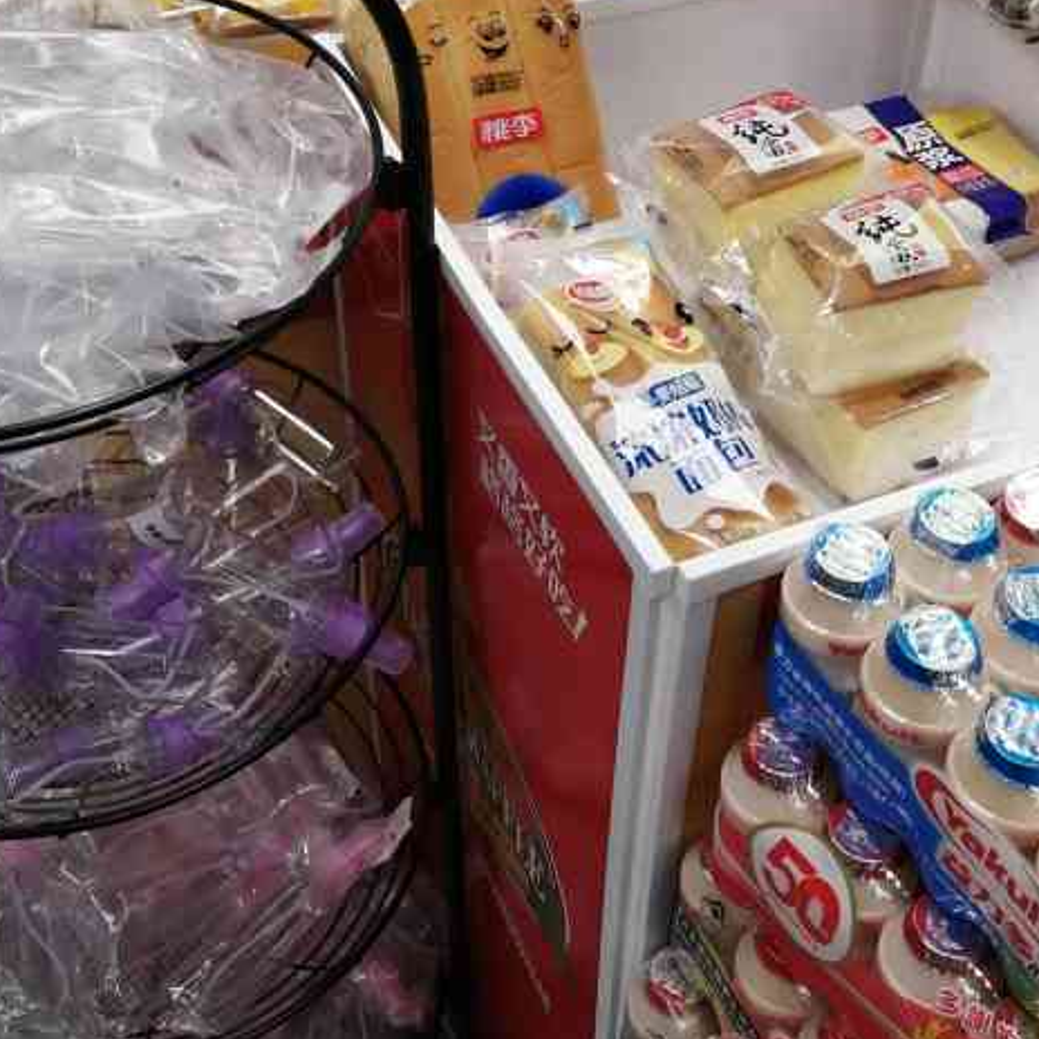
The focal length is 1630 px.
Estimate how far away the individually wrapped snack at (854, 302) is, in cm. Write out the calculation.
Endpoints: (762, 331), (985, 249)
Real span ~ 11.9 cm
Apparent span = sqrt((985 - 762)**2 + (331 - 249)**2) = 238 px
Depth = focal length * real span / apparent span = 1630 * 11.9 / 238 = 81.5 cm
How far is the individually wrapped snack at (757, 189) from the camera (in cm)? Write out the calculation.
Endpoints: (660, 225), (848, 132)
Real span ~ 11.4 cm
Apparent span = sqrt((848 - 660)**2 + (225 - 132)**2) = 210 px
Depth = focal length * real span / apparent span = 1630 * 11.4 / 210 = 88.5 cm
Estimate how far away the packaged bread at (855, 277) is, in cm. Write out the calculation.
Endpoints: (765, 332), (984, 248)
Real span ~ 11.8 cm
Apparent span = sqrt((984 - 765)**2 + (332 - 248)**2) = 235 px
Depth = focal length * real span / apparent span = 1630 * 11.8 / 235 = 81.8 cm
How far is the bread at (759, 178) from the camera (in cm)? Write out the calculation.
Endpoints: (659, 220), (850, 133)
Real span ~ 11.3 cm
Apparent span = sqrt((850 - 659)**2 + (220 - 133)**2) = 210 px
Depth = focal length * real span / apparent span = 1630 * 11.3 / 210 = 87.7 cm
